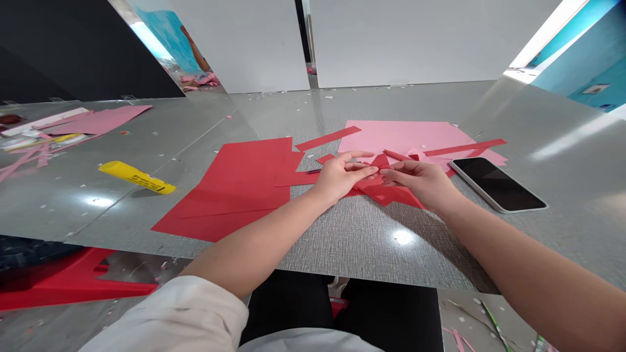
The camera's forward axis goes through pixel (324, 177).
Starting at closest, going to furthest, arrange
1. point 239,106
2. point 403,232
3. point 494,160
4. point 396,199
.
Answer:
1. point 403,232
2. point 396,199
3. point 494,160
4. point 239,106

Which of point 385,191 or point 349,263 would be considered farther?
point 385,191

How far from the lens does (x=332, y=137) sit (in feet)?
1.453

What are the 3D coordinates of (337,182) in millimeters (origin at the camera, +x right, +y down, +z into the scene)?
(18, 10, 213)

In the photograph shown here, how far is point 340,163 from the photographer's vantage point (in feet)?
0.755

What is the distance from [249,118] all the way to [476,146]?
72.0 cm

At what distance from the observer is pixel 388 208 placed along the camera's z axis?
10.71 inches

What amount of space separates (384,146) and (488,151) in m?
0.233

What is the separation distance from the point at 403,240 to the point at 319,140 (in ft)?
1.191

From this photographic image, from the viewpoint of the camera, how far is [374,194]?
29.3 centimetres

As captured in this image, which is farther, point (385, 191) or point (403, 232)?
point (385, 191)

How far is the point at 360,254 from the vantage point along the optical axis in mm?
223

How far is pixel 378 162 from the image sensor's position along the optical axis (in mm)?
237

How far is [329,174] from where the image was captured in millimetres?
218

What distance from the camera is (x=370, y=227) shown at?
0.819 ft

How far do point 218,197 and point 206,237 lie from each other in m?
0.094

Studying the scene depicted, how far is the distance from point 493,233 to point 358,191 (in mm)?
183

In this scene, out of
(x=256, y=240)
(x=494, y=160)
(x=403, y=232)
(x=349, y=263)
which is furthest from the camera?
(x=494, y=160)

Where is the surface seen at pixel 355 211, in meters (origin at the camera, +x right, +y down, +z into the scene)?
(0.054, 0.081, 0.273)

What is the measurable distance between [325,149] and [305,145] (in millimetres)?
60

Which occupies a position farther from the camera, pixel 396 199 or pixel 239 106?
pixel 239 106

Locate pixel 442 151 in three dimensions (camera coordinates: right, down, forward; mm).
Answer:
(282, -80, 368)

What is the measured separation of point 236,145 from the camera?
0.447 metres
